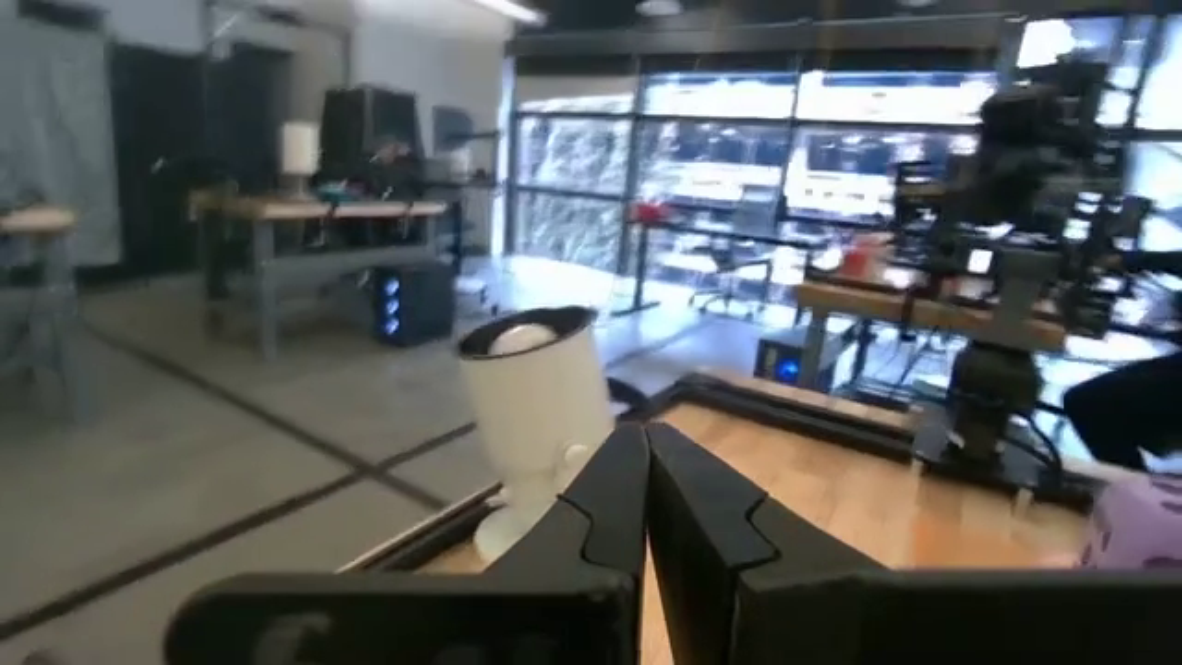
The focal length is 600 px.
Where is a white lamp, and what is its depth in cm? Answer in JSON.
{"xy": [301, 132], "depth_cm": 315.5}
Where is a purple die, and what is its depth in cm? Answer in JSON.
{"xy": [1134, 529], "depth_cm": 31.3}
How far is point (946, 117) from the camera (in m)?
3.702
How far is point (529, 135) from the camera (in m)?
5.178
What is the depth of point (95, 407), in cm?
256.0
